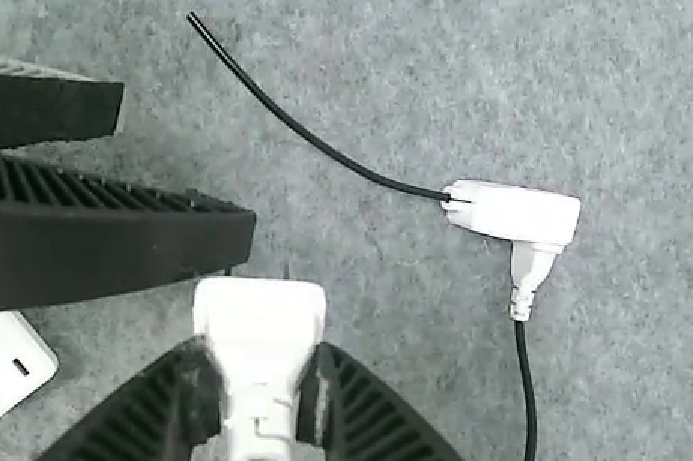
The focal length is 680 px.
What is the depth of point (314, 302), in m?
0.12
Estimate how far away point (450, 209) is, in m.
0.29
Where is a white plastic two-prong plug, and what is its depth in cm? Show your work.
Position in the image: (257, 326)
Edge pixels: (260, 280), (260, 460)
Span in pixels = 460 - 280 = 180 px
True span ≈ 3.2 cm
Distance = focal length × true span / span in pixels = 680 × 3.2 / 180 = 12.1 cm
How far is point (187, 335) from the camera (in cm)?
26.6
